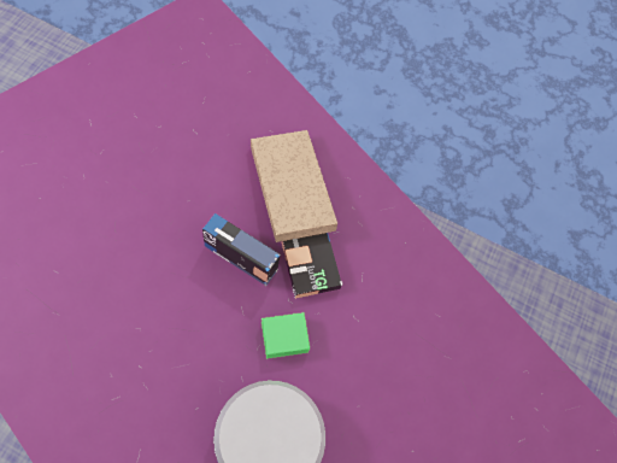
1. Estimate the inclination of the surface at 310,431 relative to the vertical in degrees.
90°
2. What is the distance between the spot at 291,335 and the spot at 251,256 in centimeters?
7.4 cm
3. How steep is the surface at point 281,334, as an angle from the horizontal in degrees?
0°
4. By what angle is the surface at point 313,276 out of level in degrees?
0°
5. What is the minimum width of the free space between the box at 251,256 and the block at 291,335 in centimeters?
3.3 cm
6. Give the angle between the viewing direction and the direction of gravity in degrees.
24°
